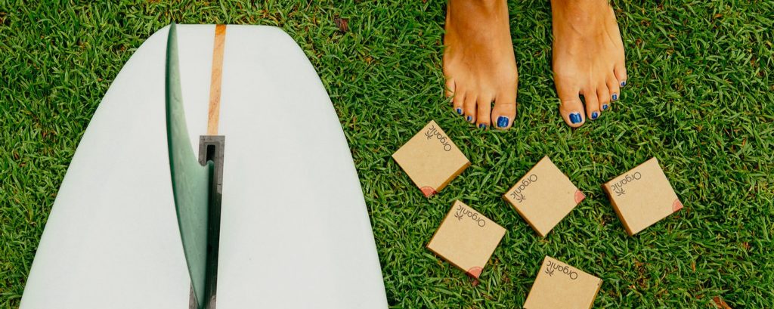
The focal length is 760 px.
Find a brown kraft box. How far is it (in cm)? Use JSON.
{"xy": [544, 196], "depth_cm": 88.8}
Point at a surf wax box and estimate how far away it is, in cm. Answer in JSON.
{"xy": [642, 196], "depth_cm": 89.5}
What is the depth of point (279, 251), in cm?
66.0
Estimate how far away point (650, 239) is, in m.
0.90
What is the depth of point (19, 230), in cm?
87.3
